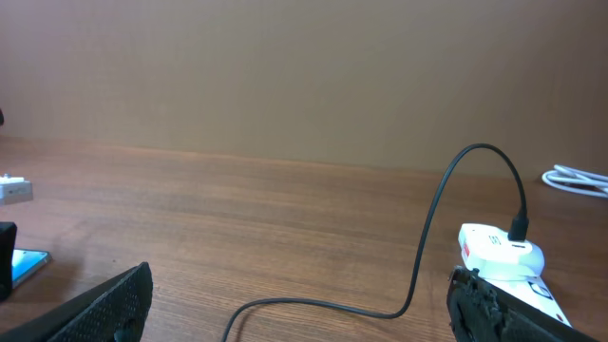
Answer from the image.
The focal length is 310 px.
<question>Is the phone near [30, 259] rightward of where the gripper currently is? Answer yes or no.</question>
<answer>no</answer>
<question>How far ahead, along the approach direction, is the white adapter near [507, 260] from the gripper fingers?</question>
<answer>16.5 centimetres</answer>
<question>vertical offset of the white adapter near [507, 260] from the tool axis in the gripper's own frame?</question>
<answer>down by 13.4 centimetres</answer>
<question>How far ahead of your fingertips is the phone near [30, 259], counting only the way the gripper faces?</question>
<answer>21.1 centimetres</answer>
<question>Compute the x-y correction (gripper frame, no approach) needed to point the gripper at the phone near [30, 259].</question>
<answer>left by 32.1 centimetres, down by 17.6 centimetres</answer>
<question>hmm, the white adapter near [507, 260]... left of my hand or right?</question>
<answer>right</answer>
